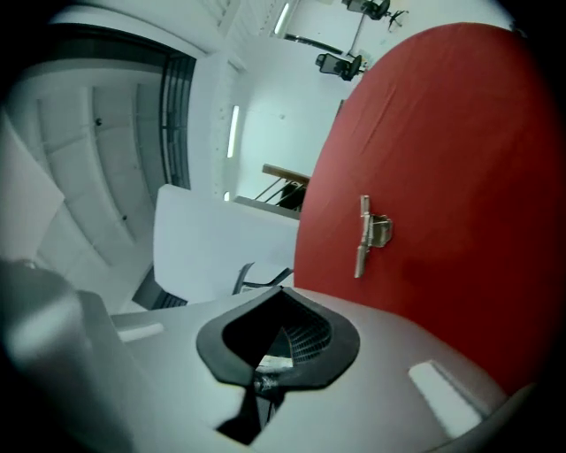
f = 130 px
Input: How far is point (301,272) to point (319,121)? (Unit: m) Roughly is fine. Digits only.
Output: 3.43
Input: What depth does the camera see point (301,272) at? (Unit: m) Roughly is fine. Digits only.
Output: 0.59
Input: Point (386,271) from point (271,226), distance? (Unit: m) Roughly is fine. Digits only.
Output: 1.00
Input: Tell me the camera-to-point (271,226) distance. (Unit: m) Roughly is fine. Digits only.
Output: 1.14
